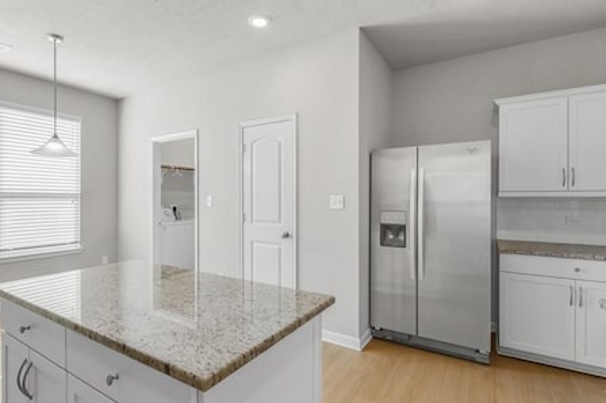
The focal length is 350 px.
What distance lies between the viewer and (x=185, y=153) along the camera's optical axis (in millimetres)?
5881

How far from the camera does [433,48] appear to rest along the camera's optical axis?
356 cm

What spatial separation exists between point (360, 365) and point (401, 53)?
2918mm

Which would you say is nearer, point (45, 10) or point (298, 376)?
point (298, 376)

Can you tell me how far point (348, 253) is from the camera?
10.3 ft

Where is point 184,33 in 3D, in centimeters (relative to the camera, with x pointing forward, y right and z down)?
(301, -106, -149)

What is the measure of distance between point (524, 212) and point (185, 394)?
357 cm

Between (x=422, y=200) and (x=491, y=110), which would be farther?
(x=491, y=110)

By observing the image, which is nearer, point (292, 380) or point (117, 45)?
point (292, 380)

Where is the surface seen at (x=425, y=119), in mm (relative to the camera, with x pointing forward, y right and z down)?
(3968, 1269, -877)

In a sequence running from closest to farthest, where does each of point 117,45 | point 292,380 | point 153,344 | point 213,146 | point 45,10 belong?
point 153,344 → point 292,380 → point 45,10 → point 117,45 → point 213,146

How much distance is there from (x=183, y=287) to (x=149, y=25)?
7.93 feet

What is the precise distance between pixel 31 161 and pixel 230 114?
99.8 inches

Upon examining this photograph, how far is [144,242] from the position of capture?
15.1 feet

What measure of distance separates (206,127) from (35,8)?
1864 millimetres

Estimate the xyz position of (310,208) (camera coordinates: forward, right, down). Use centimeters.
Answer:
(332, 4, 7)

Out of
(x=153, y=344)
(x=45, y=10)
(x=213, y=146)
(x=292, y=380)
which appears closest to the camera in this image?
(x=153, y=344)

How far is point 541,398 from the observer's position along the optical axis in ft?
8.18

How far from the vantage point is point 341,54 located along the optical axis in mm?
3144

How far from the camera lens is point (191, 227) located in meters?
5.29

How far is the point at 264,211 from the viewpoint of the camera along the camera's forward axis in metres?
3.58

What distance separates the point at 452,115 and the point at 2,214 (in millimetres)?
5061

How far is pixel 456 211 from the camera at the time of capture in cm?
300
